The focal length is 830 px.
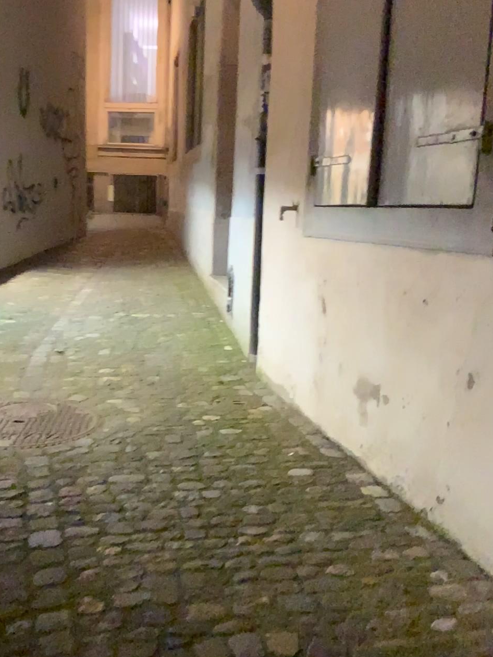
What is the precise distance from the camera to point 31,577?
2.28 meters

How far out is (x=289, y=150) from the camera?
4.01 meters

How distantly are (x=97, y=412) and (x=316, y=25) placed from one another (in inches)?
75.5

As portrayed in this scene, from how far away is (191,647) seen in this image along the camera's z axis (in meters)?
1.98

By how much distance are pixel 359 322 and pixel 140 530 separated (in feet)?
3.95

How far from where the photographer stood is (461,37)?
2.52 m

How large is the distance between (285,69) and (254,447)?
6.06ft

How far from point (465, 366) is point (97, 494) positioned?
51.1 inches

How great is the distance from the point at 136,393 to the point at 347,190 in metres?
1.45

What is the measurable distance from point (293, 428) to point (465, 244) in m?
1.39

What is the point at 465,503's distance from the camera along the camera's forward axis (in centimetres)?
253

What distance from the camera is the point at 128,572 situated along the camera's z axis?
7.60 feet

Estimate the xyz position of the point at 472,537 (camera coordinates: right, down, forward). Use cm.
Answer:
(69, 64, 251)

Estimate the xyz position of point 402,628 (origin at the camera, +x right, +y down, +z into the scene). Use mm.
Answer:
(402, 770, 2104)

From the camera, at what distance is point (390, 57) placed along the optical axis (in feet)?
9.68

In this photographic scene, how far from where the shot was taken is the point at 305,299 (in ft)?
12.5

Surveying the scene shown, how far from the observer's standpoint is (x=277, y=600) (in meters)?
2.21

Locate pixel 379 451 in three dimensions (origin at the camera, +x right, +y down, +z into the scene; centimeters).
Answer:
(49, 46, 308)
